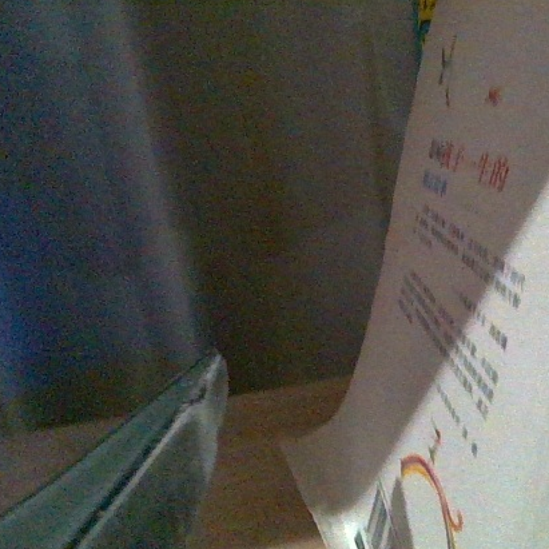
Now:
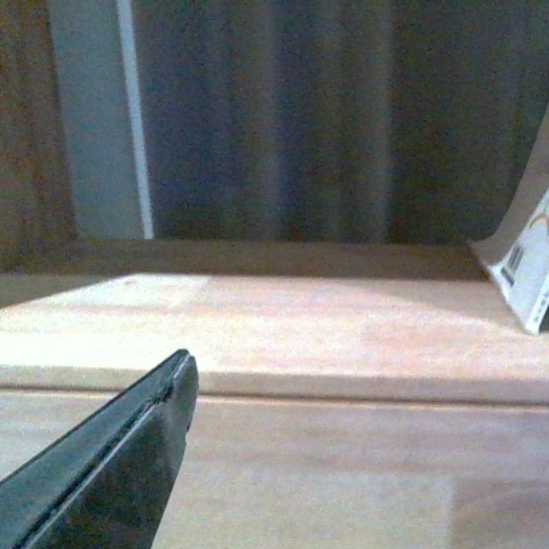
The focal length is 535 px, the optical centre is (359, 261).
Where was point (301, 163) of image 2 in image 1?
[32, 263]
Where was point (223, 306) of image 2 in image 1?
out of view
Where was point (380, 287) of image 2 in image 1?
out of view
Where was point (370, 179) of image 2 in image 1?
[159, 272]
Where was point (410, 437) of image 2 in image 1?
out of view
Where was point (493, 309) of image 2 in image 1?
out of view
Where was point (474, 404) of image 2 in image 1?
out of view
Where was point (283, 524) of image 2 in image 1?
out of view
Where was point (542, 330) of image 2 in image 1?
out of view
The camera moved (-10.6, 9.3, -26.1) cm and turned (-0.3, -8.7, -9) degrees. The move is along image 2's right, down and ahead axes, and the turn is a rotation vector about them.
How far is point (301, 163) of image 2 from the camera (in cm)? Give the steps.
In image 1: (32, 263)
Lens distortion: small
Without the rotation = (32, 263) rotated by (0.3, 8.7, 9) degrees = (138, 219)
Shift in x = 138 - 301 = -163 px
Pixels from centre = 138 - 359 = -221 px
Depth = (focal length · move right - pixels from centre · move ahead) / shift = (535 · (-10.6) - (-221) · (-26.1)) / (-163) = (-5671 - 5768.1) / (-163) = -11439.1 / (-163) = 70.2 cm
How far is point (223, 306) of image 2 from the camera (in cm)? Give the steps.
In image 1: out of view, so can't triangulate
Depth ≈ 42.1 cm
